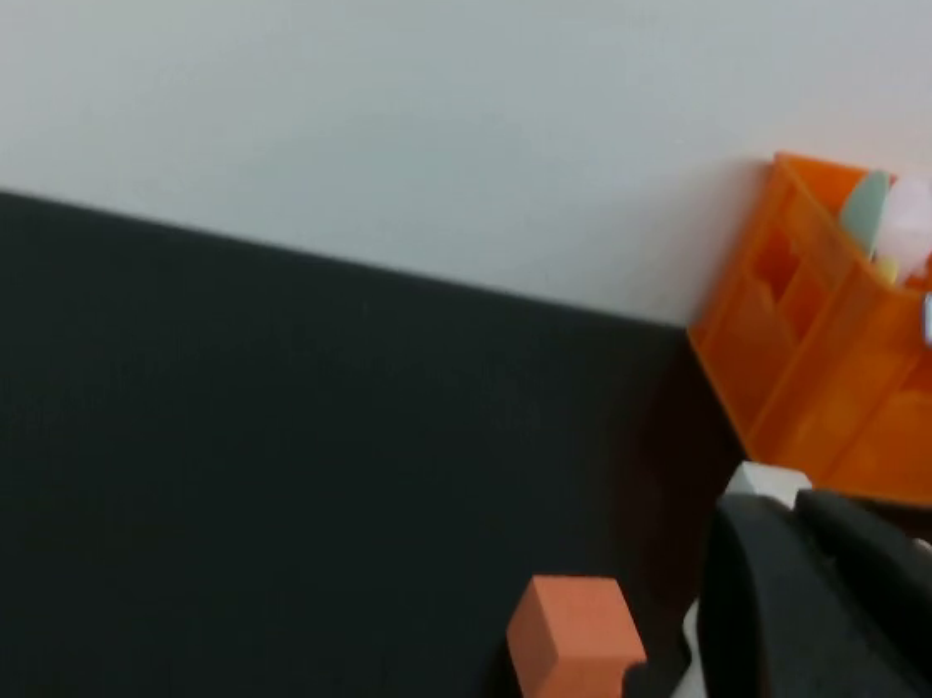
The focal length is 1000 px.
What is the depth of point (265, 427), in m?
0.494
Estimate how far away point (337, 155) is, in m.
0.601
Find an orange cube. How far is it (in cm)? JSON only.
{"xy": [574, 638], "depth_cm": 38.1}
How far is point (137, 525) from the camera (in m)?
0.425
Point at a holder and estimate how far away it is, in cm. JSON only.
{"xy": [832, 382], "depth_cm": 50.6}
